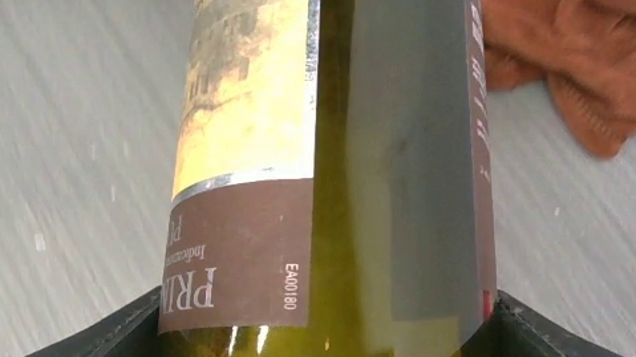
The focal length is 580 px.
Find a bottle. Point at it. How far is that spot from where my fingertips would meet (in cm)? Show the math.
Where the fingertips would meet: pixel (327, 299), depth ~ 14.9 cm
Bottle: pixel (328, 339), depth ~ 9.6 cm
Ahead = object depth - fingertip depth = 9.6 - 14.9 = -5.3 cm
Right of the fingertips ~ 0.1 cm
Down from the fingertips ~ 0.0 cm
Distance = sqrt(ahead**2 + right**2 + down**2) = sqrt((-5.3)**2 + 0.1**2 + 0.0**2) = 5.3 cm
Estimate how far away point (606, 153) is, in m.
0.413
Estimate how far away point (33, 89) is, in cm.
41.5
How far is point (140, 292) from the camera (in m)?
0.383
